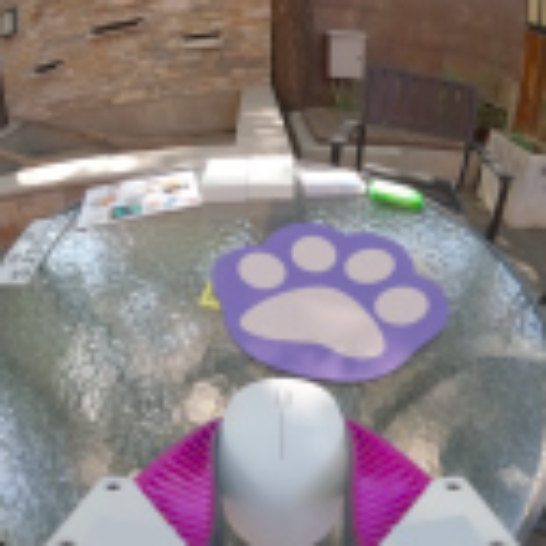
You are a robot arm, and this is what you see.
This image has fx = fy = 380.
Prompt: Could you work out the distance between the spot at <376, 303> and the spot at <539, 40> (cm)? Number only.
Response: 272.5

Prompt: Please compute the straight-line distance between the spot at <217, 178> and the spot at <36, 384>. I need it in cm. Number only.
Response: 42.6

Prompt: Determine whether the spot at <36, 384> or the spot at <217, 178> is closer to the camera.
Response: spot at <36, 384>

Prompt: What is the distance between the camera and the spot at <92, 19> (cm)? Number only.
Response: 235.3

